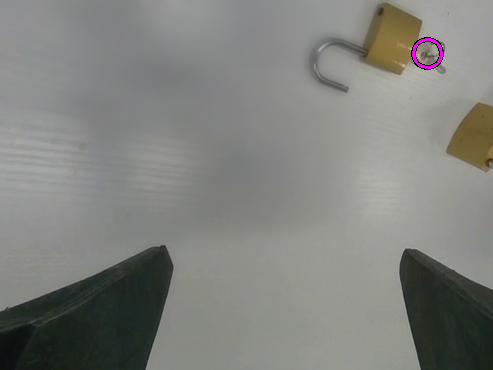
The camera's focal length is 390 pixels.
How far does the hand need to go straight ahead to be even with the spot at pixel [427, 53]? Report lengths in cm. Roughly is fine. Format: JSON {"answer_cm": 18}
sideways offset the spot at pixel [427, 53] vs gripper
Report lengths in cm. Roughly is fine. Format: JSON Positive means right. {"right_cm": 9}
